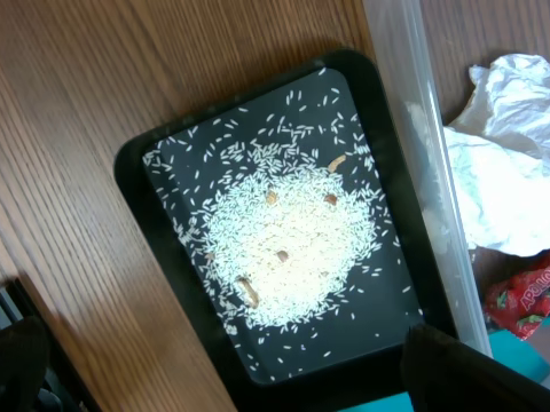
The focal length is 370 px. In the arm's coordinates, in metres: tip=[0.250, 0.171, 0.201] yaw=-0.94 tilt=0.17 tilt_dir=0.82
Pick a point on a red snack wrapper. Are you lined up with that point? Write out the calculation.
Red snack wrapper: pixel (521, 298)
Going straight down, the gripper lands at: (237, 170)
Gap right in the image ~ 0.218 m
Gap up in the image ~ -0.087 m
Image right, in the arm's axes = (cos(yaw), sin(yaw)) = (cos(-0.94), sin(-0.94)) = (0.590, -0.808)
Image up, in the arm's axes = (-sin(yaw), cos(yaw)) = (0.808, 0.590)
Move = gap right * image right + gap up * image up = 0.218 * (0.590, -0.808) + (-0.087) * (0.808, 0.590) = (0.058, -0.227) m
New position = tip + move = (0.250, 0.171) + (0.058, -0.227) = (0.308, -0.056) m
Length of the move = sqrt(0.058**2 + (-0.227)**2) = 0.234 m
Lined up (within 0.02 m)? 0.234 >= 0.02, so no
